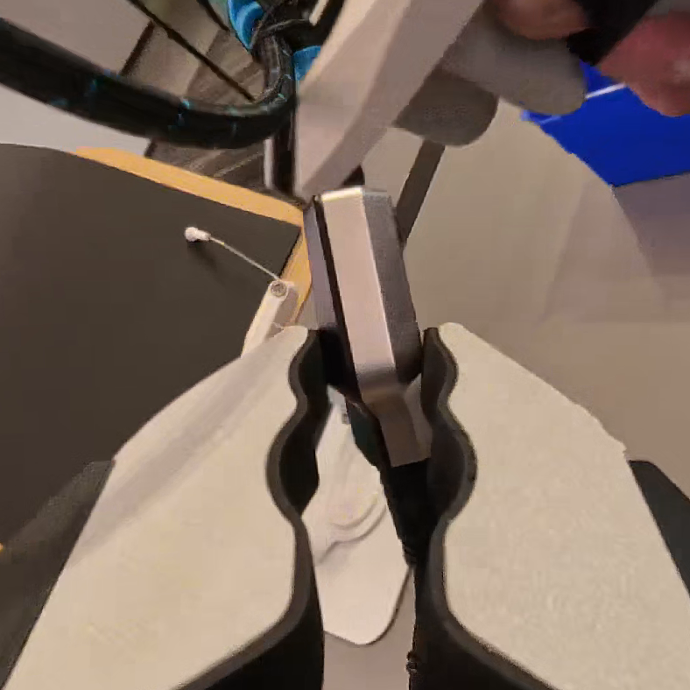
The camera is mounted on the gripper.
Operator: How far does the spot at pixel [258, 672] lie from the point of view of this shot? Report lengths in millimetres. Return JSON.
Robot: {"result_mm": 66}
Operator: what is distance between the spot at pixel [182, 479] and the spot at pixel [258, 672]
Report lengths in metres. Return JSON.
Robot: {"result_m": 0.030}
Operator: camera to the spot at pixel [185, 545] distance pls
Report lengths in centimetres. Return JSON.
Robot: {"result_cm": 8.0}
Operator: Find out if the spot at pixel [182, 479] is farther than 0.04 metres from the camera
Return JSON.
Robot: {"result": true}
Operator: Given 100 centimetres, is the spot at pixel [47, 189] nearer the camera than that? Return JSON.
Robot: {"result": true}
